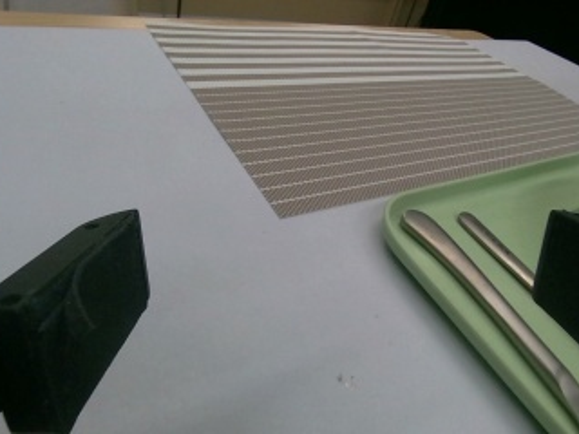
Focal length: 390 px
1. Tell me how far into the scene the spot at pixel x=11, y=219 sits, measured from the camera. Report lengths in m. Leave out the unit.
0.18
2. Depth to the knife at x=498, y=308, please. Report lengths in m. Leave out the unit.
0.18
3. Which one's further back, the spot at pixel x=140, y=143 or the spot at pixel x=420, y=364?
spot at pixel x=140, y=143
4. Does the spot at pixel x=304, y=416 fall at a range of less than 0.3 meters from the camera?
yes
